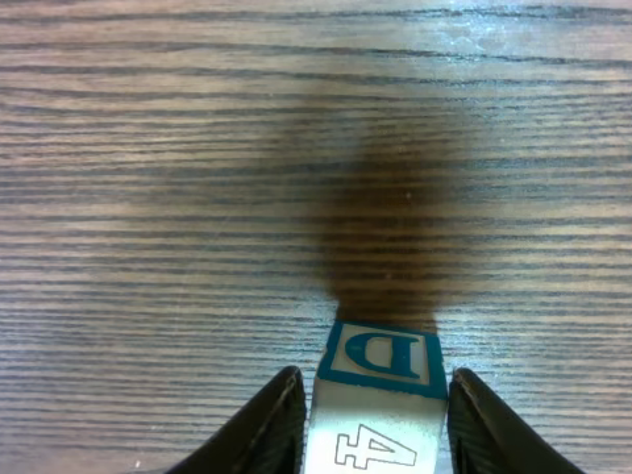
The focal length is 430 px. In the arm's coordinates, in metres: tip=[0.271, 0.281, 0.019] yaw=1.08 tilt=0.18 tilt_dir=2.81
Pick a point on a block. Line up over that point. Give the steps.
Block: at (379, 403)
Spot straight below the gripper: (373, 391)
Offset right in the picture ≈ 0.001 m
Offset up in the picture ≈ 0.002 m
Picture right, in the arm's axes = (cos(yaw), sin(yaw)) = (cos(1.08), sin(1.08)) = (0.471, 0.882)
Picture up, in the arm's axes = (-sin(yaw), cos(yaw)) = (-0.882, 0.471)
Move = offset right × picture right + offset up × picture up = 0.001 × (0.471, 0.882) + 0.002 × (-0.882, 0.471) = (-0.001, 0.002) m
Goal = tip + move = (0.271, 0.281) + (-0.001, 0.002) = (0.270, 0.283) m
Distance to move = √((-0.001)² + 0.002²) = 0.002 m
Lined up to begin with (within 0.02 m)? 0.002 < 0.02, so yes
